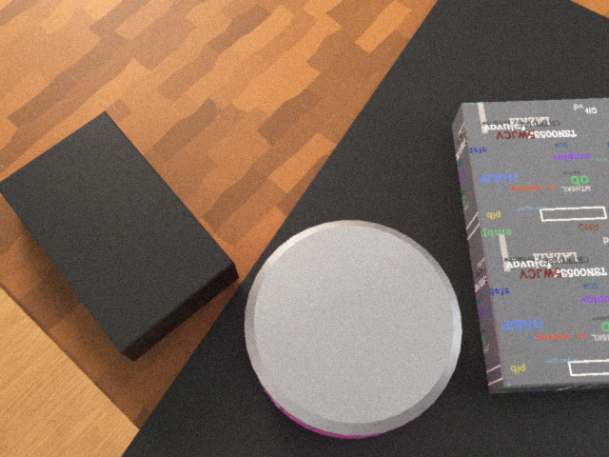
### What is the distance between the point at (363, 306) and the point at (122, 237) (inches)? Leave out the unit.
4

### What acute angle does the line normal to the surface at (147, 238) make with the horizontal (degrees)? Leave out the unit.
90

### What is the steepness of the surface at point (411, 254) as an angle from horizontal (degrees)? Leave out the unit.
1

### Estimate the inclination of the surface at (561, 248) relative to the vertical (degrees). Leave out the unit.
90

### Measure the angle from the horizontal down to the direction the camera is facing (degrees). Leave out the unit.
69

